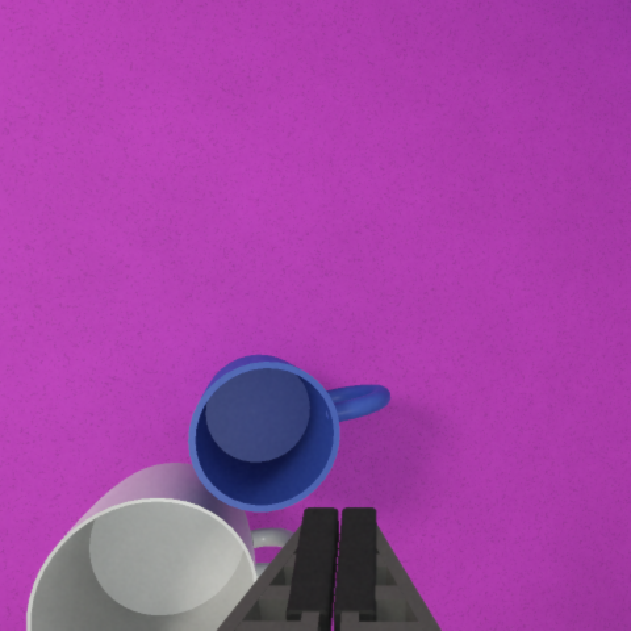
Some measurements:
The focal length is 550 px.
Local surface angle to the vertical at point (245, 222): 90 degrees
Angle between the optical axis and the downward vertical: 8 degrees
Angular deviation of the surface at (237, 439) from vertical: 90 degrees
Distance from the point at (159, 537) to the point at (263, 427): 0.086m
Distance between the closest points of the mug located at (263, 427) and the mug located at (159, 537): 0.008m
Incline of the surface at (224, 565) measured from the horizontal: 0 degrees
